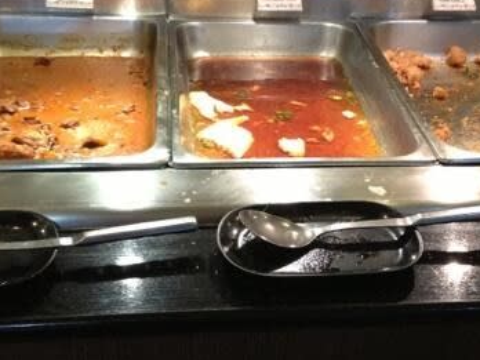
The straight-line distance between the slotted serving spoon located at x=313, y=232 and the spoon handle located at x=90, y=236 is 221 mm.
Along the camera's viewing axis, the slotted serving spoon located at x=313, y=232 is 1058 mm out.
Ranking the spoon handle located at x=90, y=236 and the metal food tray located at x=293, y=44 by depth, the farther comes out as the metal food tray.
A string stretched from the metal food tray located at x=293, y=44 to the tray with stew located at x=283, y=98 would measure 145 mm.
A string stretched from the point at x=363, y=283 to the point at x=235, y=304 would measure 129 mm.
